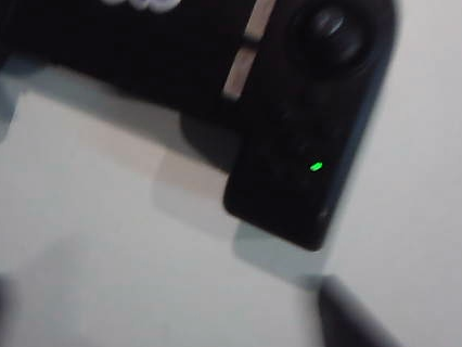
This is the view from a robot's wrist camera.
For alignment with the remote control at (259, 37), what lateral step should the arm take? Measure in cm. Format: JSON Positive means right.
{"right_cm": 2.6}
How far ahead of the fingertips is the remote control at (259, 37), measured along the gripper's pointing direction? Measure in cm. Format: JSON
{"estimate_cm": 10.0}
